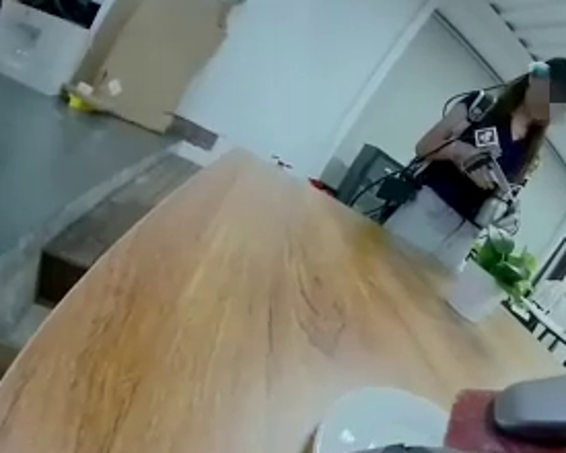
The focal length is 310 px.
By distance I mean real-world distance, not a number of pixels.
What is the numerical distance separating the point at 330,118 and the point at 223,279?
2762 mm

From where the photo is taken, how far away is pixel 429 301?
46.4 centimetres

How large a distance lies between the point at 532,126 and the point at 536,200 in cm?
332.7

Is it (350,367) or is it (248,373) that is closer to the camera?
(248,373)

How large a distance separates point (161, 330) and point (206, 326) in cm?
2.9

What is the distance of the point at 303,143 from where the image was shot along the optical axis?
2860mm

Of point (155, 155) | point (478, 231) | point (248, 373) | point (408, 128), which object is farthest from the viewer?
point (408, 128)

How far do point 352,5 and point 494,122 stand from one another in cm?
226.6

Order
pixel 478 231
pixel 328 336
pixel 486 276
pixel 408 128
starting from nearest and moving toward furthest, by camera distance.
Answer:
pixel 328 336 → pixel 486 276 → pixel 478 231 → pixel 408 128

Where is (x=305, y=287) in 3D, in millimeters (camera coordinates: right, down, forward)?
(21, 59, 306)

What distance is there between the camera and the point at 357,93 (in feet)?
8.939

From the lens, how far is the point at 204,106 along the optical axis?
2764 millimetres

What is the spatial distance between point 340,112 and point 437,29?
125.2 cm

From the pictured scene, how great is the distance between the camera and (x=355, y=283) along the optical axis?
378 millimetres

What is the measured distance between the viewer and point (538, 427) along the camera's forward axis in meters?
0.081

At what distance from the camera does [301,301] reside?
278mm

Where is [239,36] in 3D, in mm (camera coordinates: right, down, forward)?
(-431, -1563, 2592)

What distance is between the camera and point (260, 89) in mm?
2726

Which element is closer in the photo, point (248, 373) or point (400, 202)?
point (248, 373)

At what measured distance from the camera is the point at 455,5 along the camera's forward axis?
7.865 ft

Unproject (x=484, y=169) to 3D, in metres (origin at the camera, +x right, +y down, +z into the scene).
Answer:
(0.577, -0.196, 0.798)

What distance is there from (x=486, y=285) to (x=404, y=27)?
9.521ft
